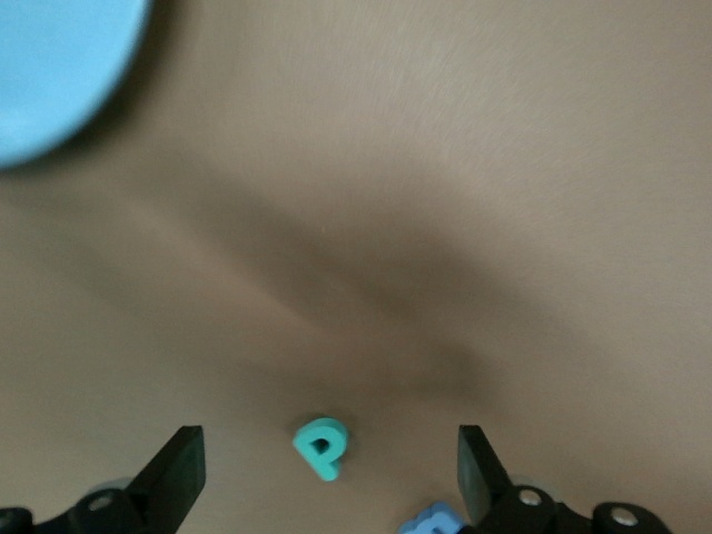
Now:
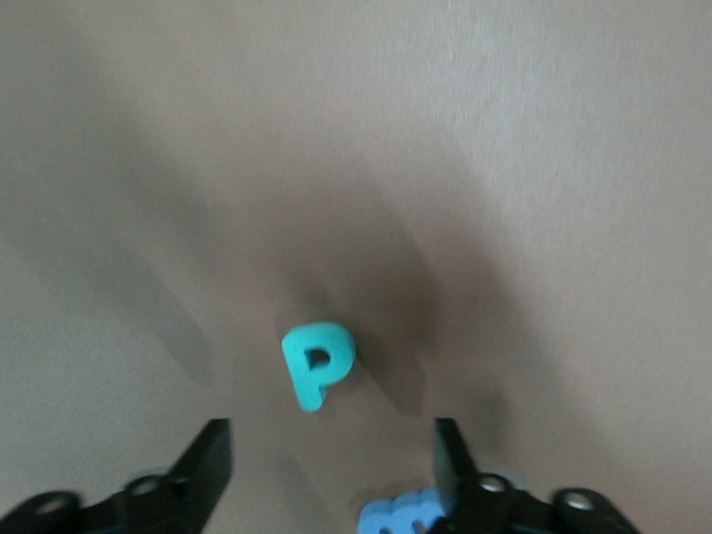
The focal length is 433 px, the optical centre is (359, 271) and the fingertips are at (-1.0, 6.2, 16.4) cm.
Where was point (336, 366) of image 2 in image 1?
[337, 446]
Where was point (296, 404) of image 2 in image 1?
[317, 478]
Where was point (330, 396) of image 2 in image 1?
[343, 465]
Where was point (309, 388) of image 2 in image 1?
[323, 466]
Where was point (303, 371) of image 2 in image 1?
[314, 456]
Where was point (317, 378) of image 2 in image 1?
[326, 458]
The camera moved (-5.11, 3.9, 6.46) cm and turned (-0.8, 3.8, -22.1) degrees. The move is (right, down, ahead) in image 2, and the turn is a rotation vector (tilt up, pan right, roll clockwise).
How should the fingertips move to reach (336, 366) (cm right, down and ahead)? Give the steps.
Match in image 1: (337, 446)
Lens distortion: small
With the camera's turn undone = (337, 446) rotated by (0.8, -3.8, 22.1) degrees = (245, 414)
Shift in x = 245 - 336 = -91 px
Pixels from centre = 245 - 359 = -114 px
Depth = (focal length * move right - pixels from centre * move ahead) / shift = (433 * (-5.11) - (-114) * 6.46) / (-91) = (-2212.63 - (-736.44)) / (-91) = -1476.19 / (-91) = 16.2 cm
Right of the camera = (x - centre x) * depth / focal length = (336 - 359) * 16.2 / 433 = -0.9 cm
Down from the camera = (y - centre y) * depth / focal length = (366 - 271) * 16.2 / 433 = 3.6 cm
Offset = (right, down, depth) - fingertips = (-0.9, 3.6, 16.2) - (-1.0, 6.2, 16.4) = (0.1, -2.6, -0.2) cm
Would the fingertips close on that exact spot? no
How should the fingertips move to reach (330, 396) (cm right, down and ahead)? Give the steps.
Match in image 1: (343, 465)
Lens distortion: small
With the camera's turn undone = (343, 465) rotated by (0.8, -3.8, 22.1) degrees = (244, 434)
Shift in x = 244 - 330 = -86 px
Pixels from centre = 244 - 359 = -115 px
Depth = (focal length * move right - pixels from centre * move ahead) / shift = (433 * (-5.11) - (-115) * 6.46) / (-86) = (-2212.63 - (-742.9)) / (-86) = -1469.73 / (-86) = 17.1 cm
Right of the camera = (x - centre x) * depth / focal length = (330 - 359) * 17.1 / 433 = -1.1 cm
Down from the camera = (y - centre y) * depth / focal length = (396 - 271) * 17.1 / 433 = 4.9 cm
Offset = (right, down, depth) - fingertips = (-1.1, 4.9, 17.1) - (-1.0, 6.2, 16.4) = (-0.1, -1.3, 0.7) cm
Would the fingertips close on that exact spot? maybe
